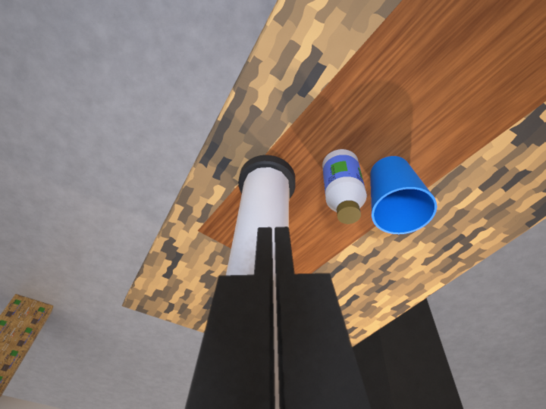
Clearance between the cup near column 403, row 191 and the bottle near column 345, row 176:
1 centimetre
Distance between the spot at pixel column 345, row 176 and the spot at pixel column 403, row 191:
13 centimetres
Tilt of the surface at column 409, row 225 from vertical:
8°
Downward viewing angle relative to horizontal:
50°
